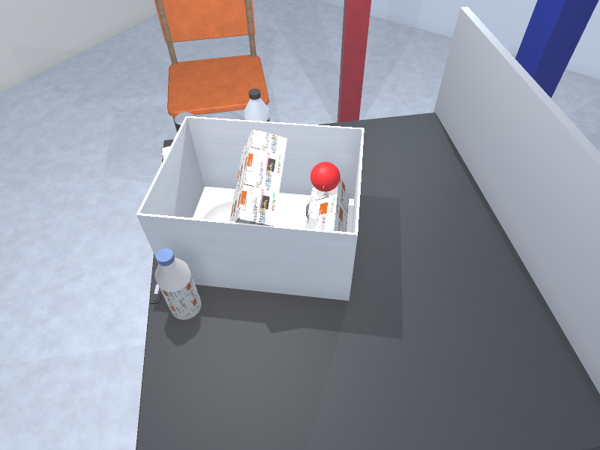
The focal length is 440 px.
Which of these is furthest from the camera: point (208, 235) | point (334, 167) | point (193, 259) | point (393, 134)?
point (393, 134)

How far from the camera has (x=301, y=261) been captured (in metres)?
0.83

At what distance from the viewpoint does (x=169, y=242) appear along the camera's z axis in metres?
0.84

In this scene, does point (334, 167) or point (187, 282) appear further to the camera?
point (334, 167)

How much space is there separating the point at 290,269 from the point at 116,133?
2030mm

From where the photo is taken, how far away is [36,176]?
2278mm

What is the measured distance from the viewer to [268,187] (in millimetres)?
781

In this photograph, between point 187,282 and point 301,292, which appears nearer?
point 187,282

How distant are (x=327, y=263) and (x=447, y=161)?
56.7 cm

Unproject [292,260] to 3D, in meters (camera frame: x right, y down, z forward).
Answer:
(-0.015, 0.068, 0.836)

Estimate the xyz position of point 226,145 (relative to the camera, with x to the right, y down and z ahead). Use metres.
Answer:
(-0.174, -0.188, 1.028)

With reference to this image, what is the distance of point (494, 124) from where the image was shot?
102.3 centimetres

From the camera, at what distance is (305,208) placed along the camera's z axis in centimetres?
109.0

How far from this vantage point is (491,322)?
88.2 centimetres

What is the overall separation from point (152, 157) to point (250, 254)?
1730mm

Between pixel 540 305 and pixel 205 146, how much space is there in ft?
2.68

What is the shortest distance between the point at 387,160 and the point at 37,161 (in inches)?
79.73

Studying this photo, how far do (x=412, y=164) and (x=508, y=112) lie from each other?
28.6 centimetres

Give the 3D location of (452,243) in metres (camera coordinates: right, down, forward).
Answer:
(0.355, 0.043, 1.014)

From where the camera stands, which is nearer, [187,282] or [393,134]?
[187,282]

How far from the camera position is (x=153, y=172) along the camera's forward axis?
228.1 centimetres

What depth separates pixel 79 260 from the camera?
6.303 feet

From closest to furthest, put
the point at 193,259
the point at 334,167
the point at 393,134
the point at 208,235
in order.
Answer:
1. the point at 208,235
2. the point at 193,259
3. the point at 334,167
4. the point at 393,134
